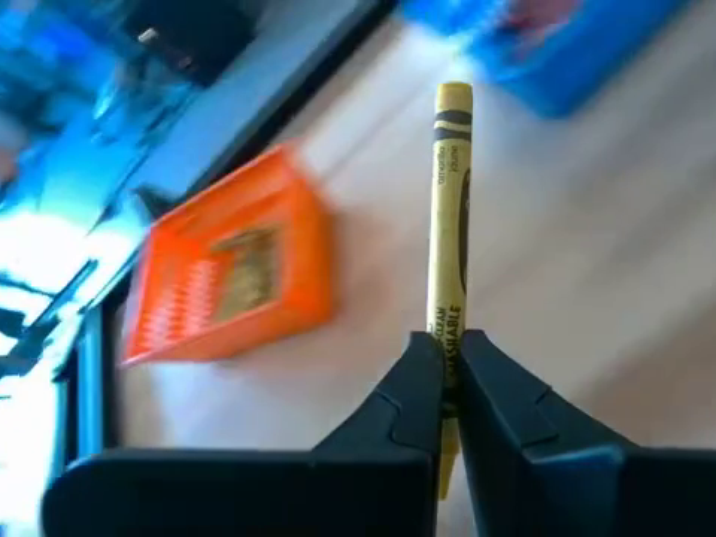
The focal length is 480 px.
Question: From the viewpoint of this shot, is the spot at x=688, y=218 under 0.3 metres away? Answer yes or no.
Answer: Yes

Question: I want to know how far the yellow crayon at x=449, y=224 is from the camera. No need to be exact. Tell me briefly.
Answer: 0.10 metres.

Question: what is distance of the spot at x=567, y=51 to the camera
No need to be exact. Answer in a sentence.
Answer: It's 0.21 metres away.

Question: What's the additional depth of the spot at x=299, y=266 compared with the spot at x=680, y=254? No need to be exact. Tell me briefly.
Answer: Close to 0.09 metres.

